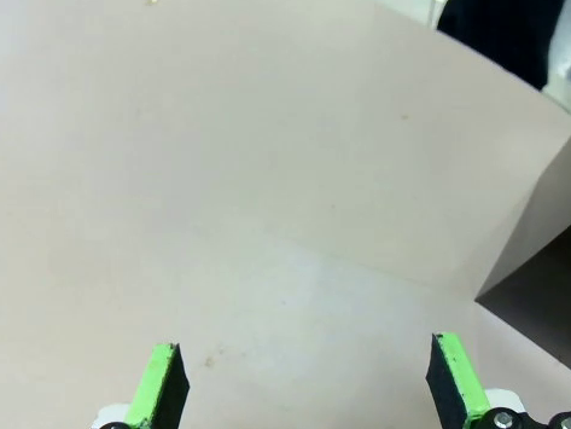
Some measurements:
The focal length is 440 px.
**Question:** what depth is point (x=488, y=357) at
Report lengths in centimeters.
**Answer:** Approximately 23.2cm.

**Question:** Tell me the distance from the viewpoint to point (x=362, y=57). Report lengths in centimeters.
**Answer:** Close to 32.4cm.

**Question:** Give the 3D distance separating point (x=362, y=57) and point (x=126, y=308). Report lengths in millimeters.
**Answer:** approx 249mm

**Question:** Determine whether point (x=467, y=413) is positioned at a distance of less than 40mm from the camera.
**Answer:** No

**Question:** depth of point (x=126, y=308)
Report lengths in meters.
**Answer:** Maybe 0.262m.

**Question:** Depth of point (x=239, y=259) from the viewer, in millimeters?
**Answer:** I'd say 269mm.

